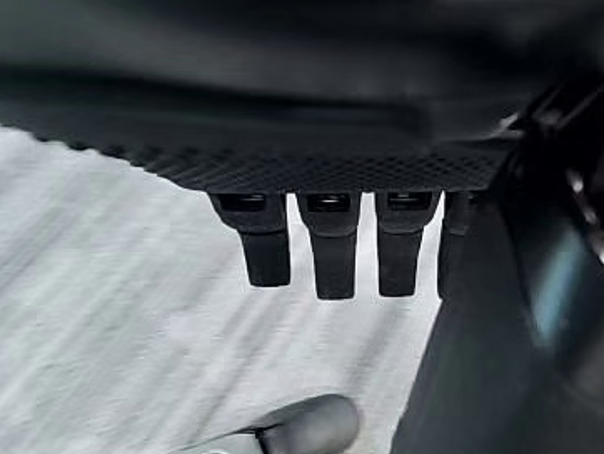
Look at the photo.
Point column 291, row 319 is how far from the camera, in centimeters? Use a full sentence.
From where the picture was taken, point column 291, row 319 is about 61.1 cm away.

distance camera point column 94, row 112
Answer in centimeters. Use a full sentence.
Point column 94, row 112 lies at roughly 6.4 cm from the camera.

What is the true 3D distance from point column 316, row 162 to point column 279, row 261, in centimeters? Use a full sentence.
A string stretched from point column 316, row 162 to point column 279, row 261 would measure 8.4 cm.

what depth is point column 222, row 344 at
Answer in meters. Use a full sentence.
The depth of point column 222, row 344 is 0.597 m.

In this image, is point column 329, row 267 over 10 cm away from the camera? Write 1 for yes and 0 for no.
1

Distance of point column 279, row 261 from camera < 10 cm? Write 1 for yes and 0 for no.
0

